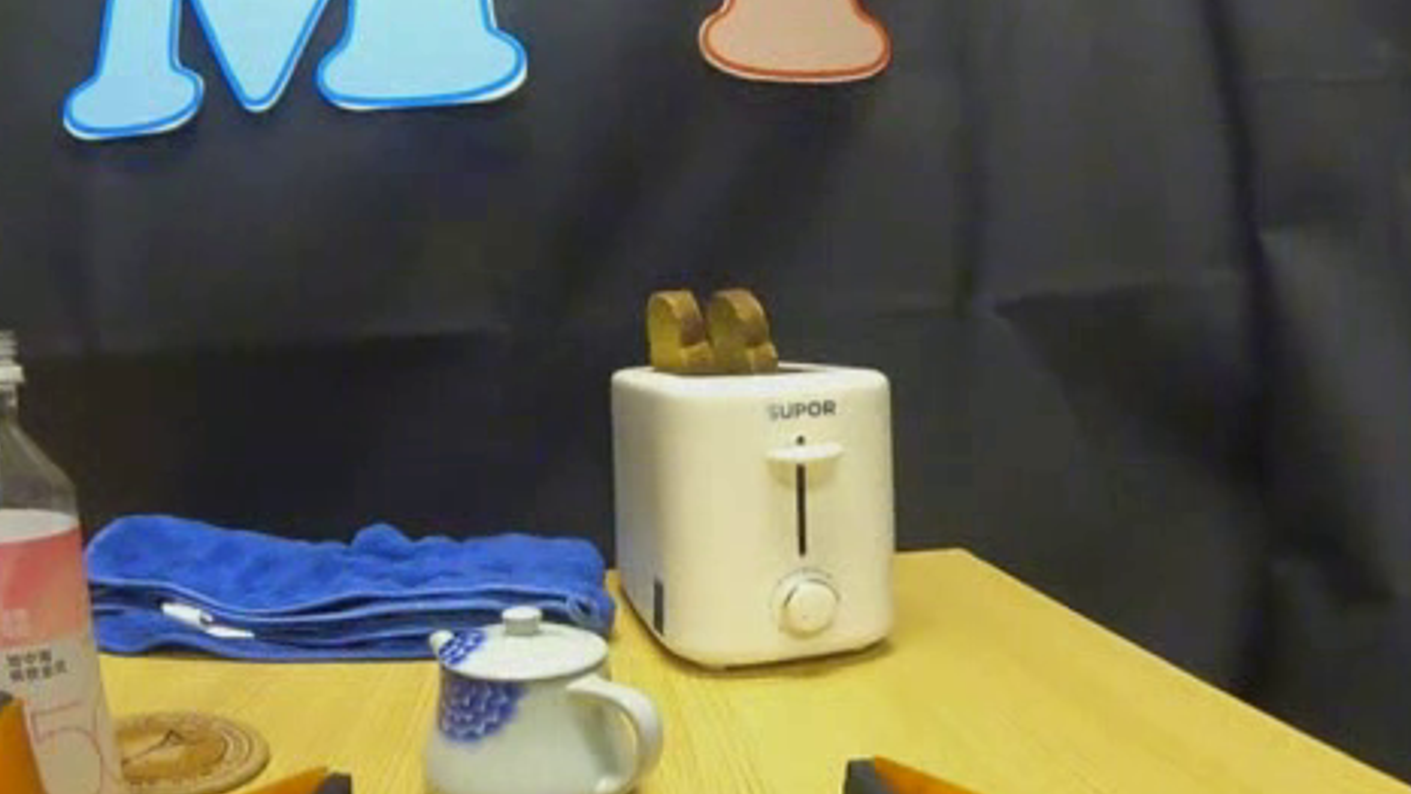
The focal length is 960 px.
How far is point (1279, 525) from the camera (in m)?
0.547
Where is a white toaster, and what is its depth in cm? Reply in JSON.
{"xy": [752, 453], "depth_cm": 45.2}
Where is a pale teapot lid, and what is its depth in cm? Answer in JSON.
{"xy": [525, 650], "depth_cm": 32.4}
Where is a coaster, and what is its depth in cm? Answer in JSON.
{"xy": [186, 756], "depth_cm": 35.4}
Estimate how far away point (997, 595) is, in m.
0.566
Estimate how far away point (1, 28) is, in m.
0.627
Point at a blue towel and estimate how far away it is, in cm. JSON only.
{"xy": [201, 589], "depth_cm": 52.8}
